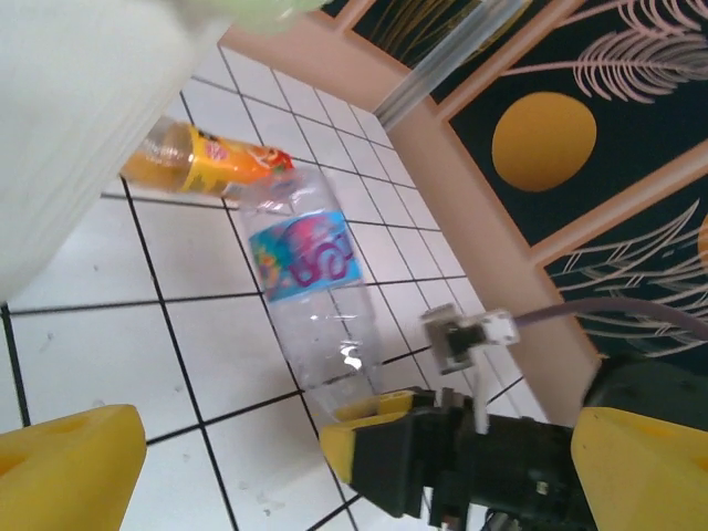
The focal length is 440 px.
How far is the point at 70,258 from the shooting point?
0.307 meters

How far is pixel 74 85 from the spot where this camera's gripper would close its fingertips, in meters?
0.125

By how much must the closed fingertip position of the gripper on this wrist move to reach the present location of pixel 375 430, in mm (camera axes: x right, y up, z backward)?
(13, -64, -170)

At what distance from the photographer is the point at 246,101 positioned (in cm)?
59.1

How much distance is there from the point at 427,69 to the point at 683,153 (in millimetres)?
476

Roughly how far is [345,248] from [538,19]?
749mm

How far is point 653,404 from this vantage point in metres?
0.205

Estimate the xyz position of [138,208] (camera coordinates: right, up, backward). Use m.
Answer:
(-0.182, 0.051, -0.372)

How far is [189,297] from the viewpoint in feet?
1.185

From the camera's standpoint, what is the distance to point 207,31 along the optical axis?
13.8cm

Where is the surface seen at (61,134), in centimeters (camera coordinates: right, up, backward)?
(-9.7, 4.5, -14.4)

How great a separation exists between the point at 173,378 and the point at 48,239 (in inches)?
5.32

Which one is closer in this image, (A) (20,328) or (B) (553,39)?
(A) (20,328)

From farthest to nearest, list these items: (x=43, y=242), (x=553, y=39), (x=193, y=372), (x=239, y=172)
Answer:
1. (x=553, y=39)
2. (x=239, y=172)
3. (x=193, y=372)
4. (x=43, y=242)

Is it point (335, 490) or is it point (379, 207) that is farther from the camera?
point (379, 207)

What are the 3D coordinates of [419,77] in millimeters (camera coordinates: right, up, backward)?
(140, 391, -896)

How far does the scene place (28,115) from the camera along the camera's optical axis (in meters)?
0.129

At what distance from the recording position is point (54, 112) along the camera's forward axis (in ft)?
0.436

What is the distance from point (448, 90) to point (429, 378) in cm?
61.8

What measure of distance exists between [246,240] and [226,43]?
0.359m

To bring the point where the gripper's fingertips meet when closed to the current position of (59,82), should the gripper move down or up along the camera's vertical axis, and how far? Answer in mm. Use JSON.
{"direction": "up", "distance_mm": 87}

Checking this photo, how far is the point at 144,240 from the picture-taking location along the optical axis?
0.359m

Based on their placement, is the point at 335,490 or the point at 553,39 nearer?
the point at 335,490

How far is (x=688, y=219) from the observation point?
663 mm

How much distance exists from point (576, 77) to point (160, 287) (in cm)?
75.7

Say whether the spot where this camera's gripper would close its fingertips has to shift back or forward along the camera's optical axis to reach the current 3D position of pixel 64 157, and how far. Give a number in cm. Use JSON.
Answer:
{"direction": "forward", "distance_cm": 6.5}

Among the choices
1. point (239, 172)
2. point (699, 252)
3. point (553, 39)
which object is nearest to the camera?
point (239, 172)
